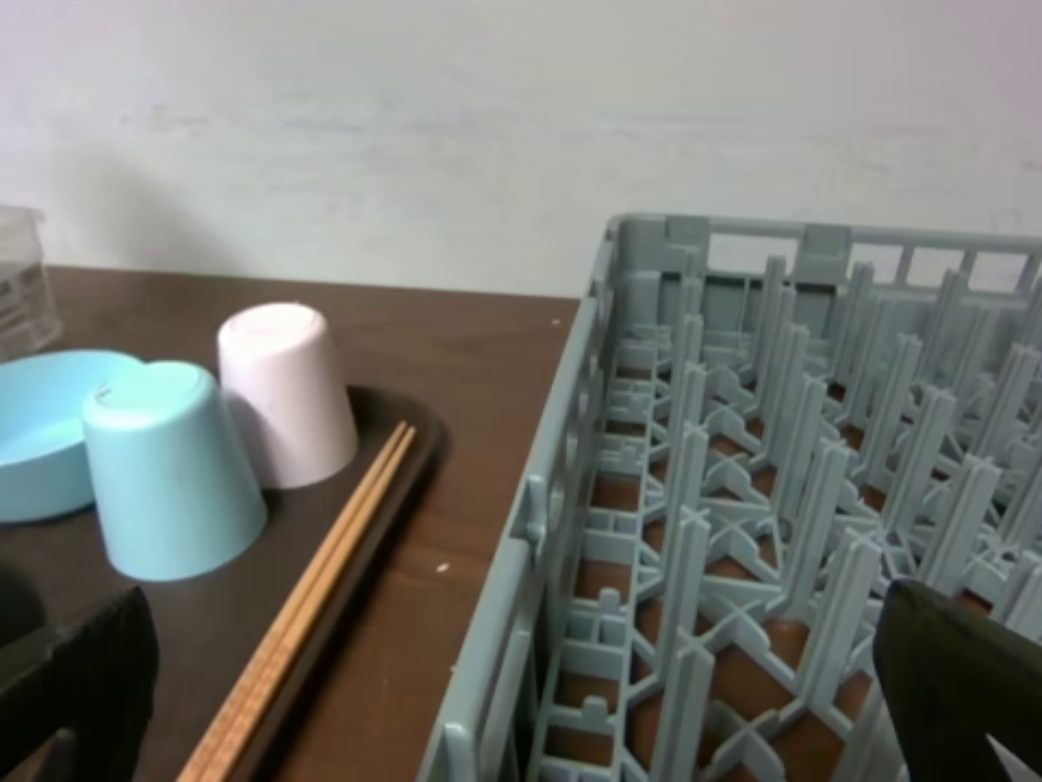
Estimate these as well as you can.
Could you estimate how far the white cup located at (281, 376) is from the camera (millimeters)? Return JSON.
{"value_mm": 358}

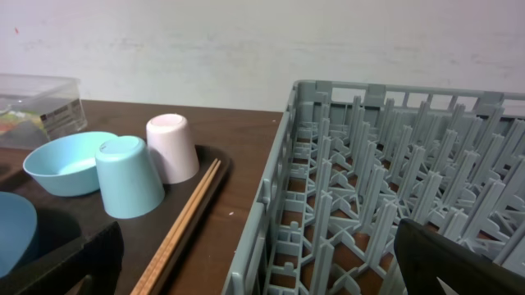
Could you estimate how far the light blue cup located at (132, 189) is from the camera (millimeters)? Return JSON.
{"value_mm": 312}

